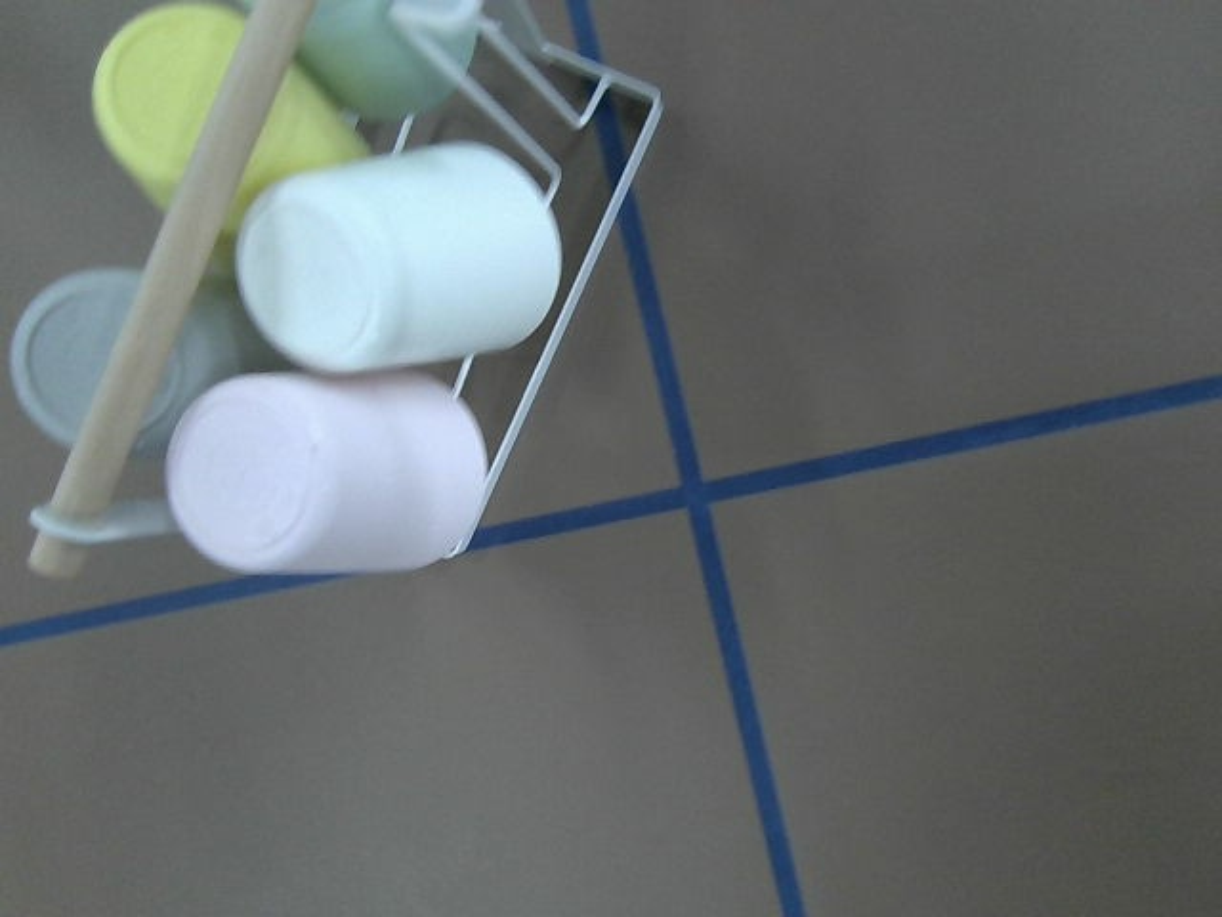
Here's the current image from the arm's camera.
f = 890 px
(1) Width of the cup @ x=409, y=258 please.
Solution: about 63 millimetres
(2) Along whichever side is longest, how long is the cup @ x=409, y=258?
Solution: about 102 millimetres
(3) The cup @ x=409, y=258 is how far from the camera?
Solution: about 253 millimetres
